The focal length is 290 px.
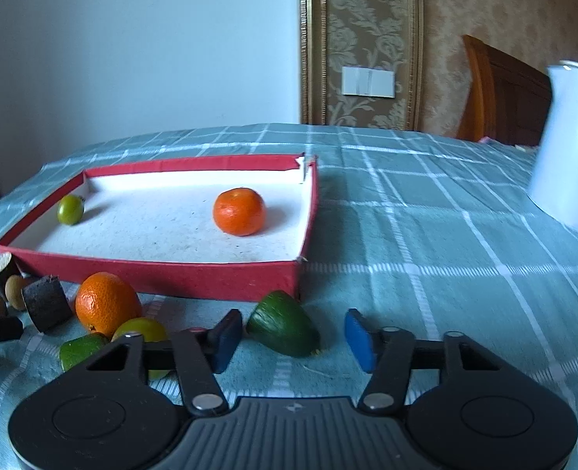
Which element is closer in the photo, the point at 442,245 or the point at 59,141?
the point at 442,245

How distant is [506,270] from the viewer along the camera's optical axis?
0.646 ft

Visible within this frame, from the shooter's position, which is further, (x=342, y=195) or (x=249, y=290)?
(x=342, y=195)

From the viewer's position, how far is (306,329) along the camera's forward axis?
140 millimetres

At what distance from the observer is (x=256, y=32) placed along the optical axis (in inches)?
28.00

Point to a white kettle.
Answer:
(570, 150)

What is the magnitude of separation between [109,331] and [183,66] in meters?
0.84

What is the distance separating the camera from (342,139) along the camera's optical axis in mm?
504

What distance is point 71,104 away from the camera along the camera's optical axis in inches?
26.91

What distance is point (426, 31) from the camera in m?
0.74

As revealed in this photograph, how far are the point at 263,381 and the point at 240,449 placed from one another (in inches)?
3.90

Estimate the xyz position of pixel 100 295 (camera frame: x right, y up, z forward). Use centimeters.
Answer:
(-10.2, -3.2, 13.2)

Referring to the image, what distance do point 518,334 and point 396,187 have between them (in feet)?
0.74

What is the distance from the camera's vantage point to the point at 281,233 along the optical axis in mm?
244

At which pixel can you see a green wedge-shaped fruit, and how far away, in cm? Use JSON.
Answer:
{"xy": [282, 329], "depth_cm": 13.9}

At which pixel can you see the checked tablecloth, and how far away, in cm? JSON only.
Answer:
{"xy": [432, 240], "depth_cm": 23.7}

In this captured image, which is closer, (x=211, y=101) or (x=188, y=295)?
(x=188, y=295)

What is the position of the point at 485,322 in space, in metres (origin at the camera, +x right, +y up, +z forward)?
(0.131, -0.057, 0.155)

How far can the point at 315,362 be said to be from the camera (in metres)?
0.14

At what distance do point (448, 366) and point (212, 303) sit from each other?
14.9 cm
